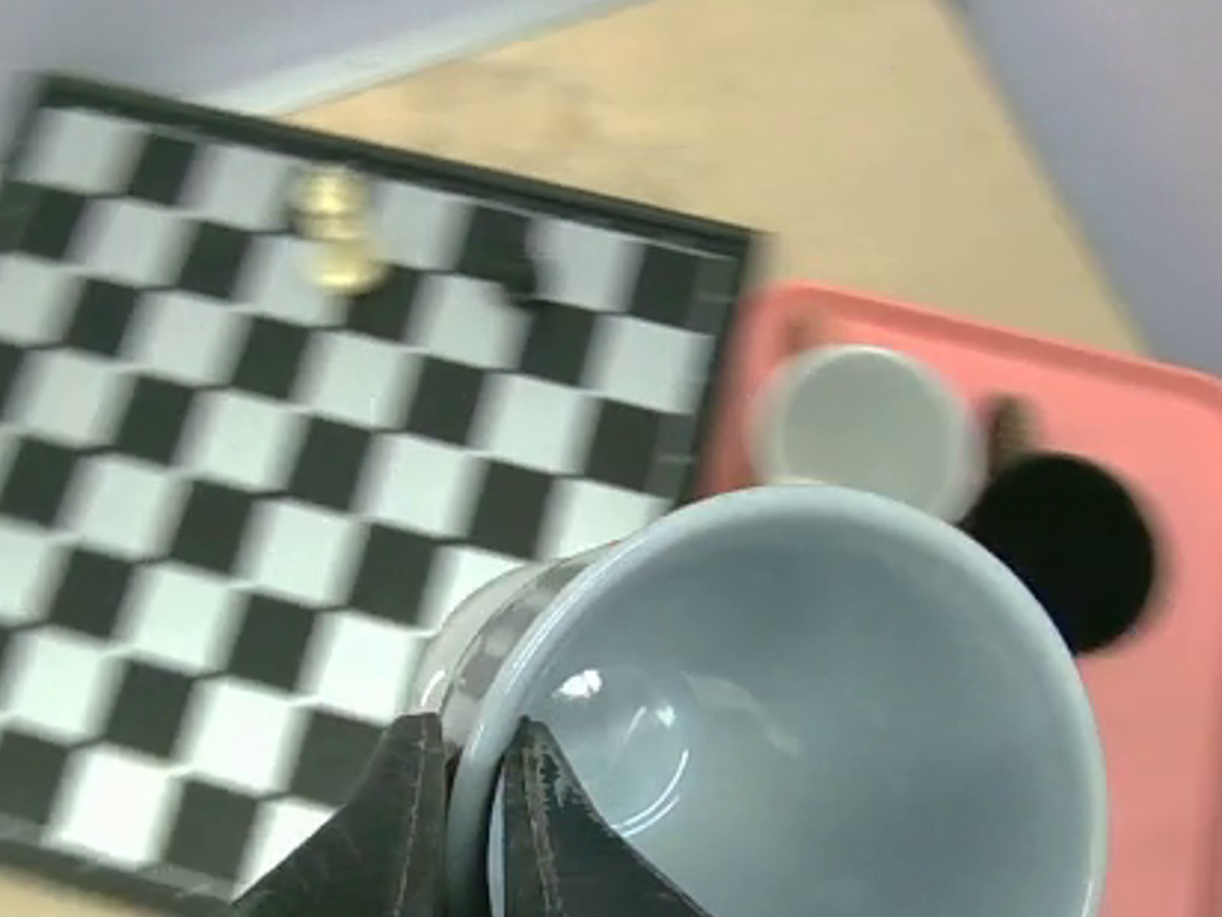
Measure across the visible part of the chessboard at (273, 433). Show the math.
Physical size ≈ 31.0 cm
Edge pixels: (139, 899), (358, 143)
Apparent size = √((358 − 139)² + (899 − 143)²) = 787 px
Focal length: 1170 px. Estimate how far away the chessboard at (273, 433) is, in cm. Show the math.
Distance = focal length × physical size / apparent size = 1170 × 31.0 / 787 = 46.1 cm
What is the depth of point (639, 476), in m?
0.443
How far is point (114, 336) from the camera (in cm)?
46.1
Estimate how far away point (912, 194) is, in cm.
49.7
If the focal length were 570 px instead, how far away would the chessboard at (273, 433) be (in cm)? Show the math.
Distance = focal length × physical size / apparent size = 570 × 31.0 / 787 = 22.5 cm
